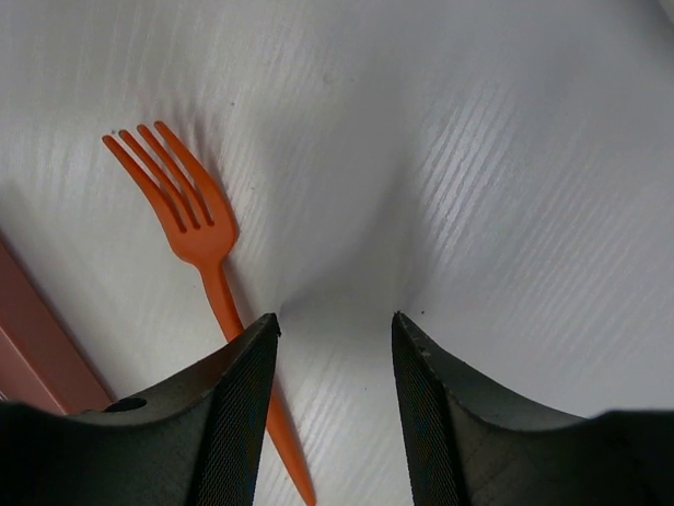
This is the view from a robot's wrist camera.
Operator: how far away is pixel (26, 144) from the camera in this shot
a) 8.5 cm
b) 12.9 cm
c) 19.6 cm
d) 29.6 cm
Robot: b
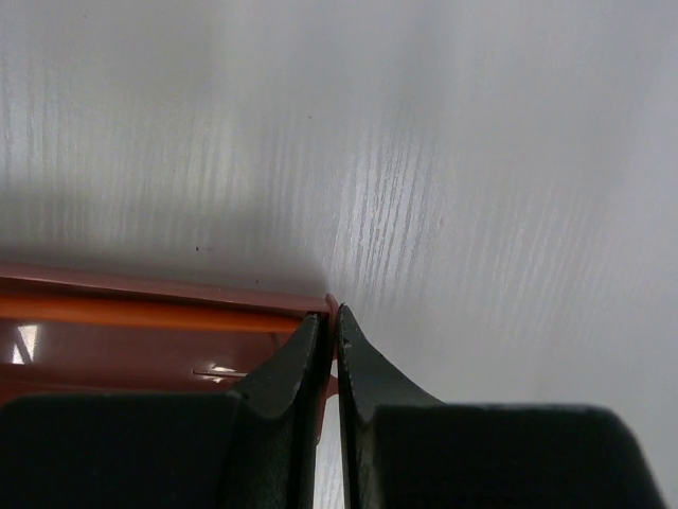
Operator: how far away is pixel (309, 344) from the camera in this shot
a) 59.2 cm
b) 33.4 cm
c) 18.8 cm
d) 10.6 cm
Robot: d
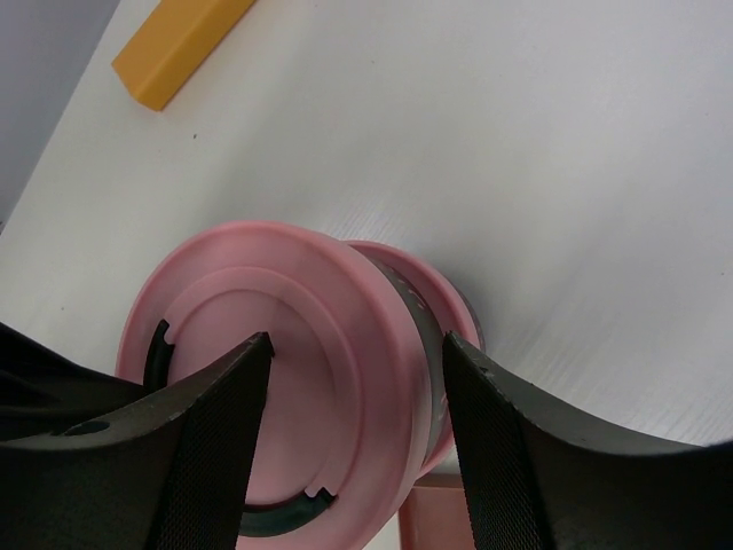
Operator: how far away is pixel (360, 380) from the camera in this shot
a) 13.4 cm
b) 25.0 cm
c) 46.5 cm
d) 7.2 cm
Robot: a
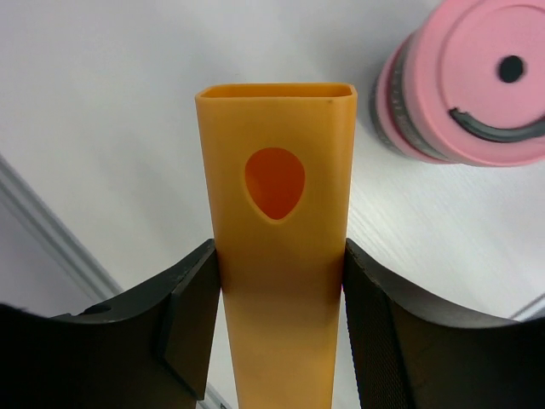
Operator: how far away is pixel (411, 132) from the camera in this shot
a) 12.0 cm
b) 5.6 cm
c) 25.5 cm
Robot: c
